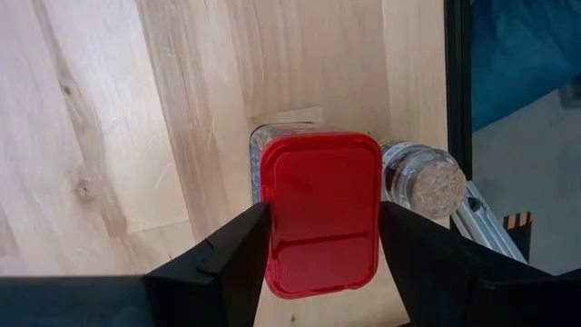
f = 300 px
1. Should I advise someone starting from the red lid to search to the right in the image for the round jar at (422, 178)?
Yes.
2. To hold on to the round jar with a single half-width crop, which side should I cut away, left or right?
Left.
